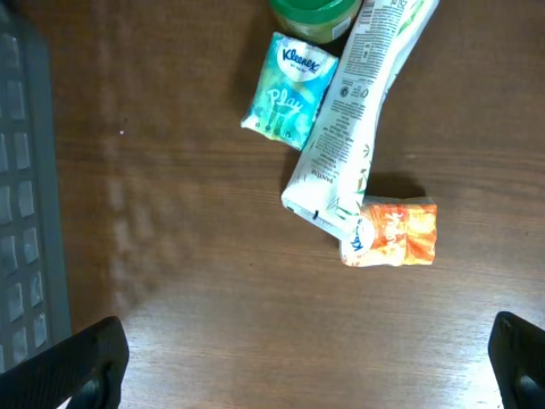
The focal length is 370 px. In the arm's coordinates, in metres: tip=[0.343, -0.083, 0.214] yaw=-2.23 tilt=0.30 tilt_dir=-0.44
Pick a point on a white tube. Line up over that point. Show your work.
White tube: at (324, 192)
Spot straight below the gripper: (327, 210)
Error right in the image ≈ -0.003 m
Error up in the image ≈ 0.013 m
Image right, in the arm's axes = (cos(yaw), sin(yaw)) = (cos(-2.23), sin(-2.23)) = (-0.612, -0.790)
Image up, in the arm's axes = (-sin(yaw), cos(yaw)) = (0.790, -0.612)
Move = error right × image right + error up × image up = -0.003 × (-0.612, -0.790) + 0.013 × (0.790, -0.612) = (0.012, -0.006) m
Goal = tip + move = (0.343, -0.083) + (0.012, -0.006) = (0.355, -0.089) m
Distance to move = √(0.012² + (-0.006)²) = 0.013 m
Lined up before moving (within 0.02 m)? 0.013 < 0.02, so yes
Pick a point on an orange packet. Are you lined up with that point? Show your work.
Orange packet: at (392, 240)
Spot straight below the gripper: (327, 210)
Error right in the image ≈ 0.051 m
Error up in the image ≈ -0.025 m
Image right, in the arm's axes = (cos(yaw), sin(yaw)) = (cos(-2.23), sin(-2.23)) = (-0.612, -0.790)
Image up, in the arm's axes = (-sin(yaw), cos(yaw)) = (0.790, -0.612)
Move = error right × image right + error up × image up = 0.051 × (-0.612, -0.790) + (-0.025) × (0.790, -0.612) = (-0.051, -0.025) m
Goal = tip + move = (0.343, -0.083) + (-0.051, -0.025) = (0.292, -0.108) m
Distance to move = √((-0.051)² + (-0.025)²) = 0.057 m
Lined up (within 0.02 m)? 0.057 ≥ 0.02, so no
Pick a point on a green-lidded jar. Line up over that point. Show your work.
Green-lidded jar: at (316, 18)
Spot straight below the gripper: (327, 210)
Error right in the image ≈ -0.007 m
Error up in the image ≈ 0.125 m
Image right, in the arm's axes = (cos(yaw), sin(yaw)) = (cos(-2.23), sin(-2.23)) = (-0.612, -0.790)
Image up, in the arm's axes = (-sin(yaw), cos(yaw)) = (0.790, -0.612)
Move = error right × image right + error up × image up = -0.007 × (-0.612, -0.790) + 0.125 × (0.790, -0.612) = (0.103, -0.071) m
Goal = tip + move = (0.343, -0.083) + (0.103, -0.071) = (0.446, -0.154) m
Distance to move = √(0.103² + (-0.071)²) = 0.125 m
Lined up before moving (within 0.02 m)? 0.125 ≥ 0.02, so no
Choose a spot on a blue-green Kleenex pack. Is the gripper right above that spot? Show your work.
Blue-green Kleenex pack: at (299, 68)
Spot straight below the gripper: (327, 210)
Error right in the image ≈ -0.022 m
Error up in the image ≈ 0.103 m
Image right, in the arm's axes = (cos(yaw), sin(yaw)) = (cos(-2.23), sin(-2.23)) = (-0.612, -0.790)
Image up, in the arm's axes = (-sin(yaw), cos(yaw)) = (0.790, -0.612)
Move = error right × image right + error up × image up = -0.022 × (-0.612, -0.790) + 0.103 × (0.790, -0.612) = (0.095, -0.046) m
Goal = tip + move = (0.343, -0.083) + (0.095, -0.046) = (0.438, -0.129) m
Distance to move = √(0.095² + (-0.046)²) = 0.106 m
Lined up (within 0.02 m)? 0.106 ≥ 0.02, so no
